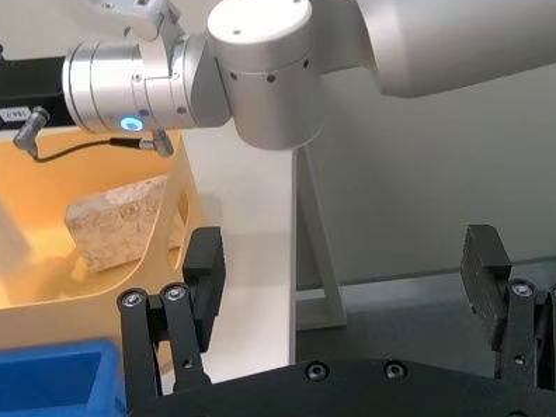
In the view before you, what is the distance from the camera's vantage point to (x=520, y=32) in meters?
0.283

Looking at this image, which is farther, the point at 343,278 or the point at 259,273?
the point at 343,278

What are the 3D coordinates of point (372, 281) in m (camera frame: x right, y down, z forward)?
(0.195, 0.149, 1.129)

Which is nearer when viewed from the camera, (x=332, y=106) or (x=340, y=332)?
(x=332, y=106)

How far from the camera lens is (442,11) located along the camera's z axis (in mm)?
283

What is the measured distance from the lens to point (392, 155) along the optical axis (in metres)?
0.904

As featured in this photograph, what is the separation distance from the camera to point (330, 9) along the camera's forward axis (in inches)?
12.17

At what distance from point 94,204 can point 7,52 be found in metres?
0.465

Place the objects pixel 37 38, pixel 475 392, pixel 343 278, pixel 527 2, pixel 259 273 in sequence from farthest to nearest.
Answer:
pixel 343 278 > pixel 37 38 > pixel 259 273 > pixel 527 2 > pixel 475 392

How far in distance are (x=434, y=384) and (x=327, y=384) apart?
23mm

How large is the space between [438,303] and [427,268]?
13.7 centimetres

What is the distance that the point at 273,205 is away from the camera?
53.4 cm

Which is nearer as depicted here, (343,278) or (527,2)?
(527,2)

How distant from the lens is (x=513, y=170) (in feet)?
3.025

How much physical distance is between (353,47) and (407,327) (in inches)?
37.21

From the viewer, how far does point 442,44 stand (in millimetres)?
289

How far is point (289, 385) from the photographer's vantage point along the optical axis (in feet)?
0.395

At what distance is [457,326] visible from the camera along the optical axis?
1.146 metres

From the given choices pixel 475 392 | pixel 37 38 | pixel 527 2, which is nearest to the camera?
pixel 475 392

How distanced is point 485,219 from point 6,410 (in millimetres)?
832

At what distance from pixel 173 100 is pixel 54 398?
0.238 m

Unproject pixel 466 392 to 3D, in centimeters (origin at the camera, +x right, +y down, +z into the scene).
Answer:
(4.0, 3.9, 11.5)

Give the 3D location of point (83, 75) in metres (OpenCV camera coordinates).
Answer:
(-0.110, -0.076, 0.321)
